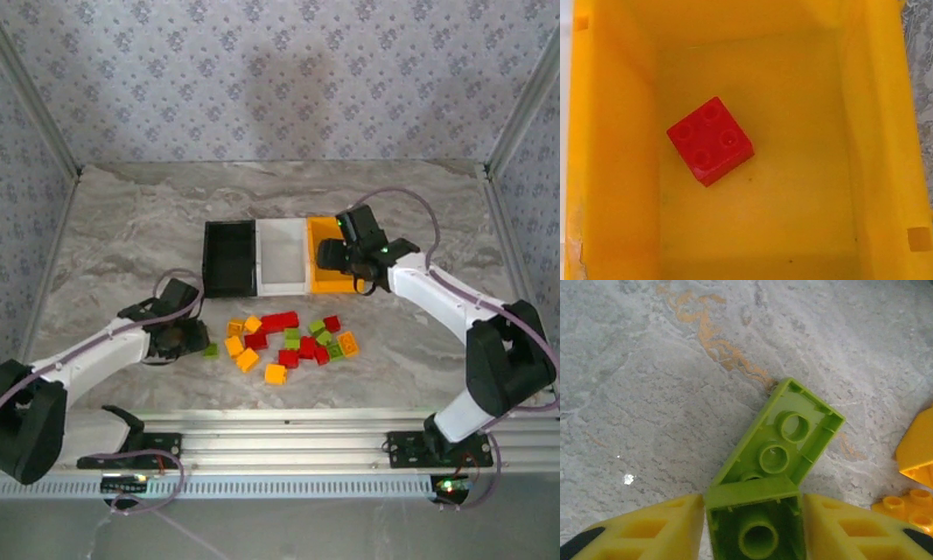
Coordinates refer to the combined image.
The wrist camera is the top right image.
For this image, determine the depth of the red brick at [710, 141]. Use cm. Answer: The red brick at [710, 141] sits about 20.0cm away.
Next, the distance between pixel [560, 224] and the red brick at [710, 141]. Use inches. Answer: That's roughly 3.3in.
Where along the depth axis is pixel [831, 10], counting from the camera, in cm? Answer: Somewhere near 21.1cm.
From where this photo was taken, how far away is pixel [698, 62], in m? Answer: It's 0.231m away.
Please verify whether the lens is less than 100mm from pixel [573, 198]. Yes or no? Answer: no
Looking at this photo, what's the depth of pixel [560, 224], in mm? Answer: It's roughly 140mm from the lens.
